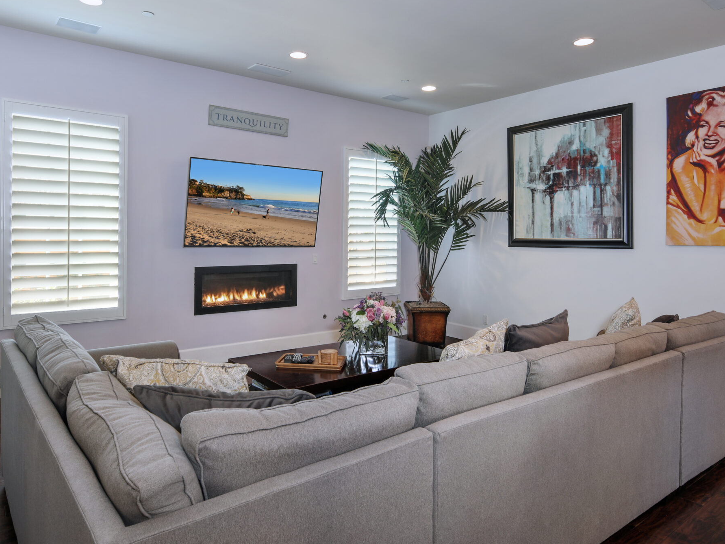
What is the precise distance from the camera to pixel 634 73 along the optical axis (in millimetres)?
4885

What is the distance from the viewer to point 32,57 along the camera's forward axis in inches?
163

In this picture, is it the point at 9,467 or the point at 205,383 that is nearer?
the point at 205,383

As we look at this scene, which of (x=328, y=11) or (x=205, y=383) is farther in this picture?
(x=328, y=11)

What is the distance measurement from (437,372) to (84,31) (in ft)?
12.9

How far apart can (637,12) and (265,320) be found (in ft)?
13.1

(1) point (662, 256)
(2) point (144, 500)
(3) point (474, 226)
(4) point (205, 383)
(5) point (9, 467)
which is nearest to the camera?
(2) point (144, 500)

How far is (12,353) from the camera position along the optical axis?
2.33 m

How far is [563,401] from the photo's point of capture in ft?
6.19

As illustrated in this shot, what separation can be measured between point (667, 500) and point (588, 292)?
2.94 m

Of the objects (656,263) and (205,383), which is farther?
(656,263)

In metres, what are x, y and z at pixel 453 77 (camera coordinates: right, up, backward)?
(0.86, 1.82, -5.21)

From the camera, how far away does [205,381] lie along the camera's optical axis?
1.78 m

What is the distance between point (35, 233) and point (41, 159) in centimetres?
56

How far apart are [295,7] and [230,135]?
178 cm

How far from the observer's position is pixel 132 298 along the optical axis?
4.60m

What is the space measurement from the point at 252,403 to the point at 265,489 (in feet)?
1.19

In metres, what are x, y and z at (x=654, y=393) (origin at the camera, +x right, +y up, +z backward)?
(1.26, -0.53, -2.33)

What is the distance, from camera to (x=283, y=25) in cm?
395

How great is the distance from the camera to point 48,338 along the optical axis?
217 centimetres

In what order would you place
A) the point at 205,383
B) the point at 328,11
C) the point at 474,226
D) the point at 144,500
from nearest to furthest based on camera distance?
the point at 144,500
the point at 205,383
the point at 328,11
the point at 474,226

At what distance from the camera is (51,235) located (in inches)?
164

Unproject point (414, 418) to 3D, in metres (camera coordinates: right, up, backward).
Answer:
(0.15, -0.43, -1.57)
